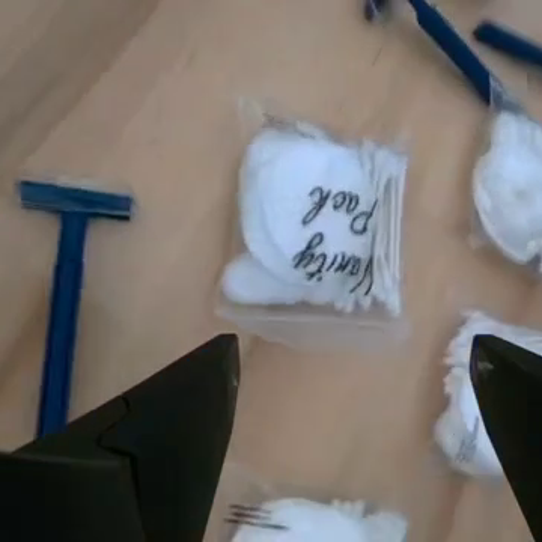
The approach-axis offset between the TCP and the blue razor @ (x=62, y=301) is 7 cm.
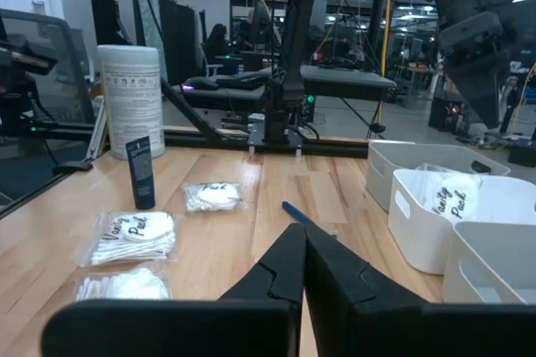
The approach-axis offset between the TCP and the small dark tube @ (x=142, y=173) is 32 cm.
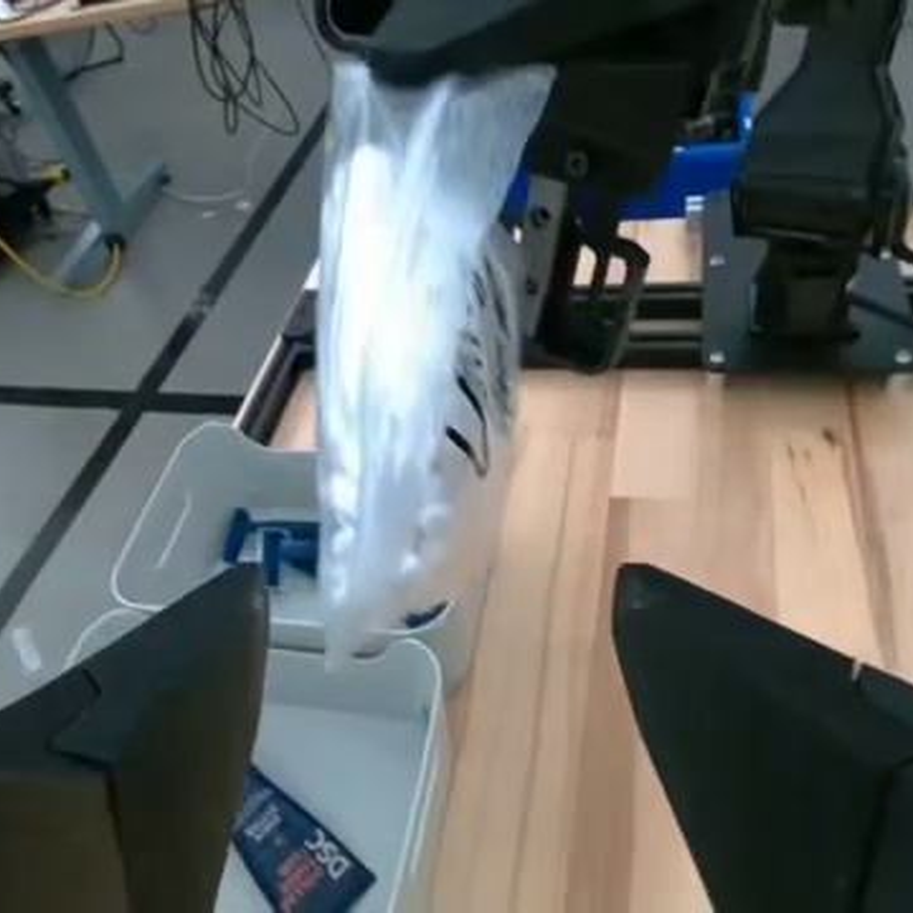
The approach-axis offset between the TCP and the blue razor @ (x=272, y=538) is 38 cm.
